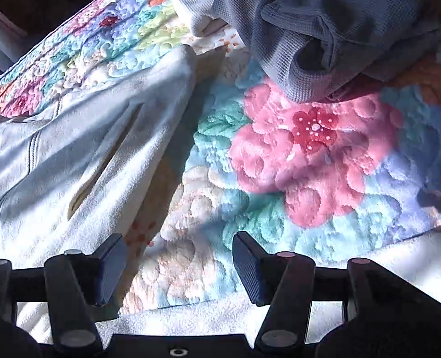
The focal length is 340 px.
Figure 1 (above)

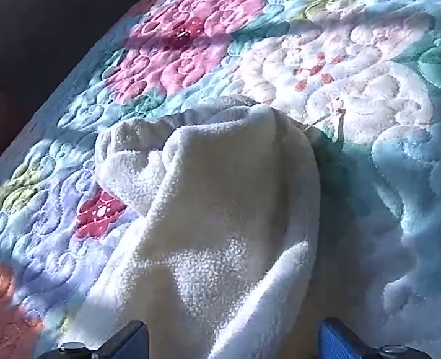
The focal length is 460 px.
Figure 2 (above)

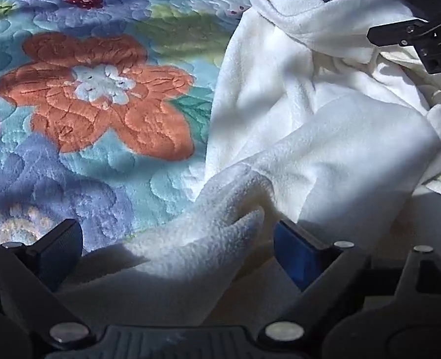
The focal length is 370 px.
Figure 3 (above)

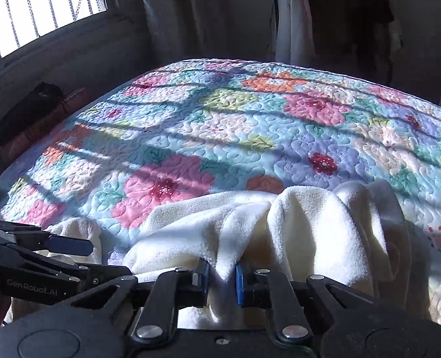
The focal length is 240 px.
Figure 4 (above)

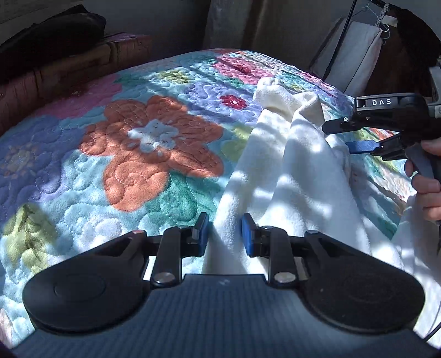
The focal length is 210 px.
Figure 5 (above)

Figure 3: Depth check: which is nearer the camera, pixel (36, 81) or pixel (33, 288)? pixel (33, 288)
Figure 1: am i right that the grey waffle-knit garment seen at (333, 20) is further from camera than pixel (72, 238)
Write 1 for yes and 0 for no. 0
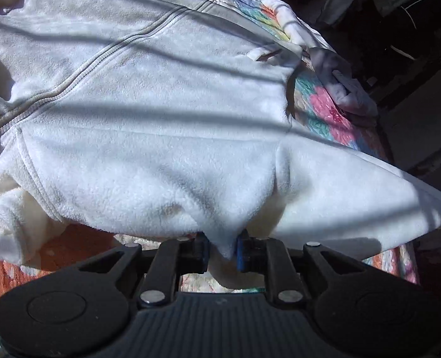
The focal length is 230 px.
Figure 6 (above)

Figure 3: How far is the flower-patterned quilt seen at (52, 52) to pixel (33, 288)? 303 millimetres
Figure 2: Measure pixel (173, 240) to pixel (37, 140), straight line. 299 millimetres
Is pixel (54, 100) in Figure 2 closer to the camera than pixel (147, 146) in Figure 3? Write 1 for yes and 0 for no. 0
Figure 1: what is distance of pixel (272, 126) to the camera 310 millimetres
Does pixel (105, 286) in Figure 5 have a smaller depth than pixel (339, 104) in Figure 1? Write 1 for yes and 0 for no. 1
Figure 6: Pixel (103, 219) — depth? 129 millimetres
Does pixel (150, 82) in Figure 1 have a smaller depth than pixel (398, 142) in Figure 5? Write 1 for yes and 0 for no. 0
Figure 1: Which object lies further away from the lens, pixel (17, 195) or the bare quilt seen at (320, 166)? pixel (17, 195)
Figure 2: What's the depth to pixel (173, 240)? 172 millimetres
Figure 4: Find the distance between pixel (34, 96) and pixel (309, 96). 852 millimetres
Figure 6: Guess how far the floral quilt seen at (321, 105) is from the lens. 470 millimetres
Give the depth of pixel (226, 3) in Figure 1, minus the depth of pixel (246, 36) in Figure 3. 72 millimetres
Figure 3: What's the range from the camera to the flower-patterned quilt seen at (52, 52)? 310 millimetres
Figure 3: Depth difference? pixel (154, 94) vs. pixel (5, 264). 232 millimetres
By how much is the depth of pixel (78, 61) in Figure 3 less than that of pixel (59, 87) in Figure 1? 259 millimetres
